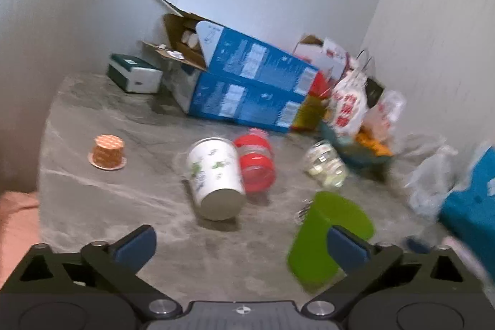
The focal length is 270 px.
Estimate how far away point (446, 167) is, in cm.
63.9
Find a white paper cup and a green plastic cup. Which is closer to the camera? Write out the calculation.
White paper cup: at (212, 163), depth ≈ 29.2 cm
Green plastic cup: at (311, 263), depth ≈ 24.9 cm
Compare the depths: 24.9 < 29.2
Answer: green plastic cup
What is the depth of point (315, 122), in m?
0.808
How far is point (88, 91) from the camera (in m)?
0.481
